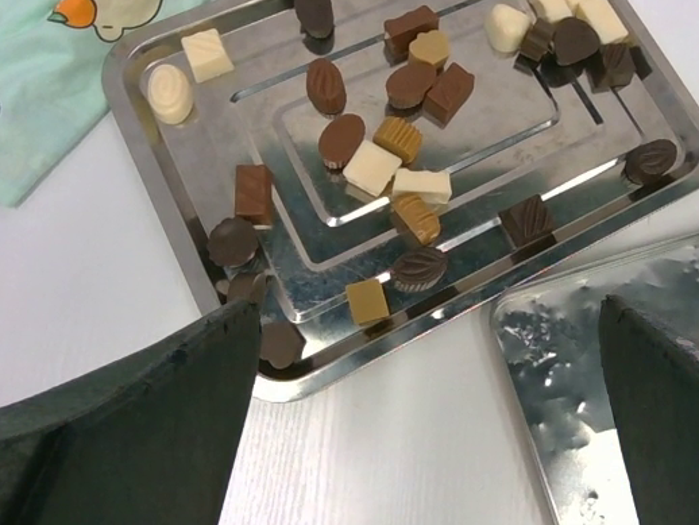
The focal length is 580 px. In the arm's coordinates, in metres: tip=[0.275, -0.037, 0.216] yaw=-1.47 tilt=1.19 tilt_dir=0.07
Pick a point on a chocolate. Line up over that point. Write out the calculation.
Chocolate: pixel (452, 91)
Spot straight below the gripper: (403, 370)
Error right in the picture ≈ 0.030 m
Error up in the picture ≈ 0.175 m
Picture right, in the arm's axes = (cos(yaw), sin(yaw)) = (cos(-1.47), sin(-1.47)) = (0.101, -0.995)
Picture up, in the arm's axes = (-sin(yaw), cos(yaw)) = (0.995, 0.101)
Move = error right * picture right + error up * picture up = 0.030 * (0.101, -0.995) + 0.175 * (0.995, 0.101) = (0.177, -0.012) m
Goal = tip + move = (0.275, -0.037) + (0.177, -0.012) = (0.452, -0.049) m
Distance to move = sqrt(0.177^2 + (-0.012)^2) = 0.177 m
Lined up already (within 0.02 m)? 0.177 >= 0.02, so no
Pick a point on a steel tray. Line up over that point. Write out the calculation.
Steel tray: pixel (539, 138)
Spot straight below the gripper: (403, 370)
Error right in the picture ≈ 0.090 m
Error up in the picture ≈ 0.152 m
Picture right, in the arm's axes = (cos(yaw), sin(yaw)) = (cos(-1.47), sin(-1.47)) = (0.101, -0.995)
Picture up, in the arm's axes = (-sin(yaw), cos(yaw)) = (0.995, 0.101)
Move = error right * picture right + error up * picture up = 0.090 * (0.101, -0.995) + 0.152 * (0.995, 0.101) = (0.160, -0.074) m
Goal = tip + move = (0.275, -0.037) + (0.160, -0.074) = (0.435, -0.111) m
Distance to move = sqrt(0.160^2 + (-0.074)^2) = 0.176 m
Lined up already (within 0.02 m)? 0.176 >= 0.02, so no
